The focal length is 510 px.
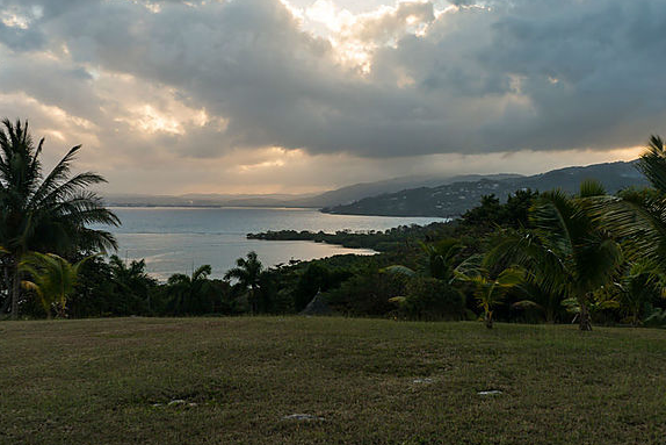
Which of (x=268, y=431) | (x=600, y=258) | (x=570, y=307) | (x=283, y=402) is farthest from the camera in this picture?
(x=570, y=307)

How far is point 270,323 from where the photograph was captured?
35.3 ft

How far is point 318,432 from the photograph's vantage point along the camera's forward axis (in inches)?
164

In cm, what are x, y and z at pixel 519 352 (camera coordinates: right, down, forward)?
(266, 184, 701)

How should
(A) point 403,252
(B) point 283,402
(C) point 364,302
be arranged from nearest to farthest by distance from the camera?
(B) point 283,402
(C) point 364,302
(A) point 403,252

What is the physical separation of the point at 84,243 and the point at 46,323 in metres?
7.05

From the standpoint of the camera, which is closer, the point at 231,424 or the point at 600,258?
the point at 231,424

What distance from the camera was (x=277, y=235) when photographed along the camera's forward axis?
79.5 m

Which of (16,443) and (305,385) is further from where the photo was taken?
(305,385)

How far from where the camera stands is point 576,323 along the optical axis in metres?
12.3

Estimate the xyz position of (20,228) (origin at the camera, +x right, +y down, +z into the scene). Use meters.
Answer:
(-9.45, 0.13, 17.37)

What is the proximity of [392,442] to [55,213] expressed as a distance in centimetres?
1668

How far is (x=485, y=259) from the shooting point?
386 inches

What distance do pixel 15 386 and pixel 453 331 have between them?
6360mm

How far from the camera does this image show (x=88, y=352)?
25.8 feet

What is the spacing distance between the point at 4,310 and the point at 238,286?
11.3 meters

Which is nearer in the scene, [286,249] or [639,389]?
[639,389]

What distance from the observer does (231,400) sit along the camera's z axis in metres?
5.17

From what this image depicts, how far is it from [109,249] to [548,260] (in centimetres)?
1569

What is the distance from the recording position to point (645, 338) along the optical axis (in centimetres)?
811

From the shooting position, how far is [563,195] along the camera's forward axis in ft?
30.5

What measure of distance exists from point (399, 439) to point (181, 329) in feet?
23.2

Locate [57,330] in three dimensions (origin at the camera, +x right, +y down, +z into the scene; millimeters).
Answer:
(-5021, 1981, 10506)
